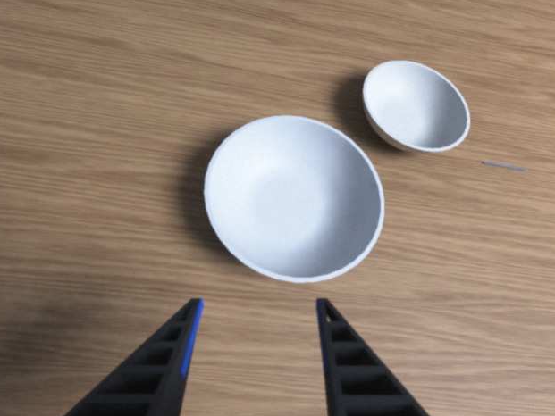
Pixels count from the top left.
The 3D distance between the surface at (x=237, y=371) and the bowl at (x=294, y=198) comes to 13.4 cm.
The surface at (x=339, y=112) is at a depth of 29.6 cm.
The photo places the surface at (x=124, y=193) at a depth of 23.0 cm.
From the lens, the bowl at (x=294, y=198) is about 24.7 cm away.
